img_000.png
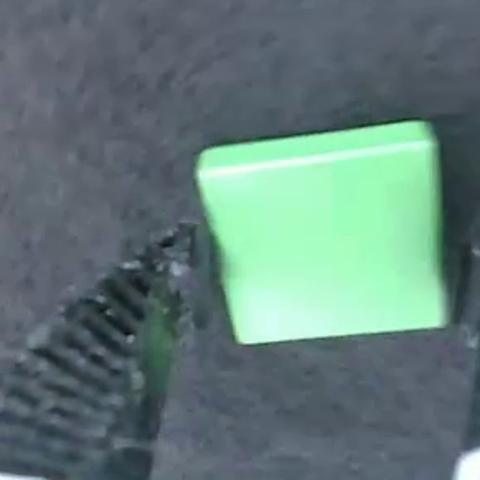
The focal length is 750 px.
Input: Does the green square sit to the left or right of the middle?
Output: right
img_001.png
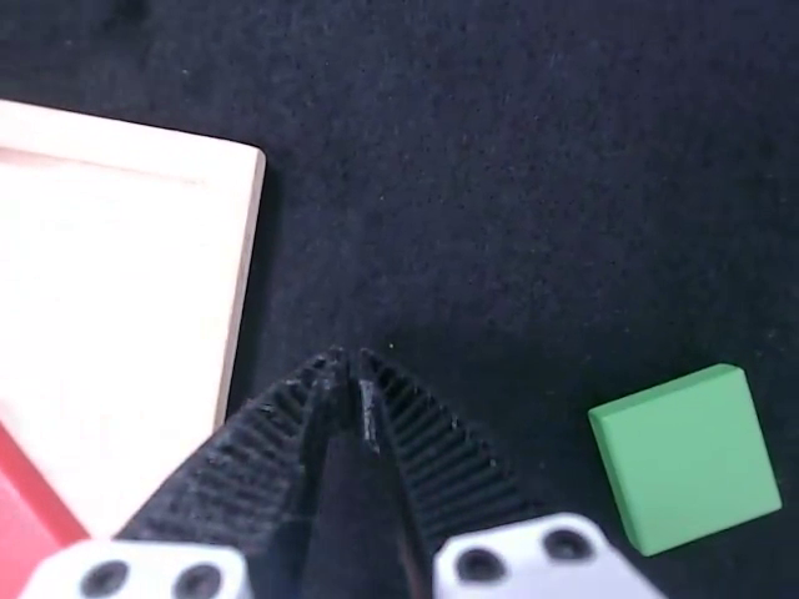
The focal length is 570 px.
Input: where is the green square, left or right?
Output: right
